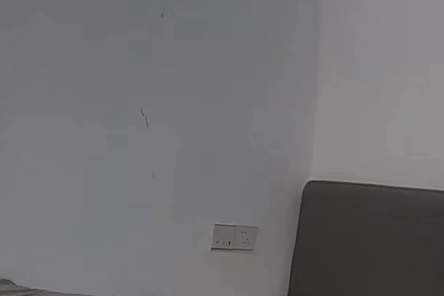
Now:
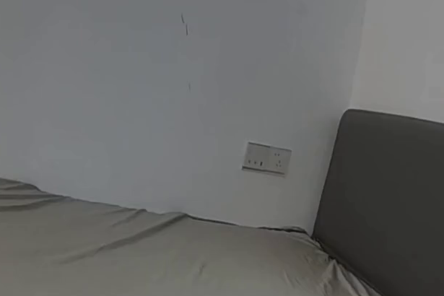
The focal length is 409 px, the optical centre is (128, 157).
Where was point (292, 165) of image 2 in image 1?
[260, 241]
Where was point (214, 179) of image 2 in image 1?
[184, 262]
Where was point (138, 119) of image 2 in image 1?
[106, 211]
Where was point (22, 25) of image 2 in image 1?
out of view
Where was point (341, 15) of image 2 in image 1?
[295, 91]
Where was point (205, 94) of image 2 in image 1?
[169, 182]
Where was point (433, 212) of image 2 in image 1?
[396, 273]
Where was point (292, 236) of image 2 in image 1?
out of view
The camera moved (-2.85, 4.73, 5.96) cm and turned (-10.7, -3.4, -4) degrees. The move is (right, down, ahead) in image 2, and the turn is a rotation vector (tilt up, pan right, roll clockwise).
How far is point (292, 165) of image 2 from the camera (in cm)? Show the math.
Match in image 1: (260, 241)
Lens distortion: too large to triangulate
Depth ≈ 145.2 cm
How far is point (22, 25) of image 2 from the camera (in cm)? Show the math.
Match in image 1: out of view, so can't triangulate
Depth ≈ 130.7 cm
